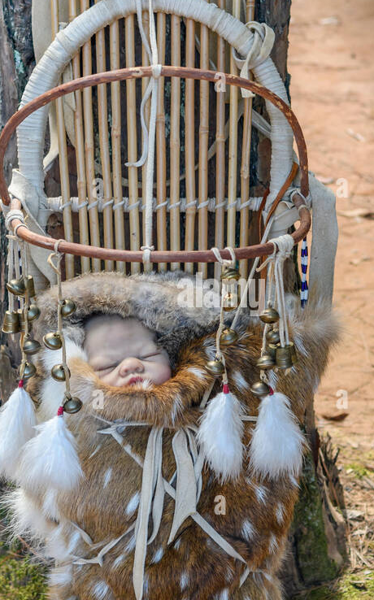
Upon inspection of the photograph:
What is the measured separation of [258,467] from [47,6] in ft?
3.87

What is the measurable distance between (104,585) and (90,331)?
0.60 meters

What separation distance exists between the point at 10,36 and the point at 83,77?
1.48ft

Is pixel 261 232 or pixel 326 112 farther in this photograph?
pixel 326 112

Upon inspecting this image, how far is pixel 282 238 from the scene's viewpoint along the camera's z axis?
7.12 feet

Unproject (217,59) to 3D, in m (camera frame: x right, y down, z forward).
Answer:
(0.07, -0.58, 2.44)

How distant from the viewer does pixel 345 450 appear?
3.58 m

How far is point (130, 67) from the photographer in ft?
7.72

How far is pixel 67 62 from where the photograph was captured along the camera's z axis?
2.34m

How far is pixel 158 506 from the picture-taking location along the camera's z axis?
2.27 meters

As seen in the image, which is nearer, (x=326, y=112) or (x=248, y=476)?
(x=248, y=476)

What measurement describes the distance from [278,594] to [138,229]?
982 millimetres

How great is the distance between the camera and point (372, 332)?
429 cm

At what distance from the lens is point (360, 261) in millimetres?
4800

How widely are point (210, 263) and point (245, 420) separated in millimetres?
403

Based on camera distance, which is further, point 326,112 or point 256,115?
point 326,112

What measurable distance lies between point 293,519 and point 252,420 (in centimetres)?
61

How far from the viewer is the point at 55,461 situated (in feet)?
7.10

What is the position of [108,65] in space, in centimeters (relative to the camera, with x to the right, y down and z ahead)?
(-19, -56, 246)

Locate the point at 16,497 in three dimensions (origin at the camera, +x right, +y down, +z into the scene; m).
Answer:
(-0.43, 0.50, 2.54)

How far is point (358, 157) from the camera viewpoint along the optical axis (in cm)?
567
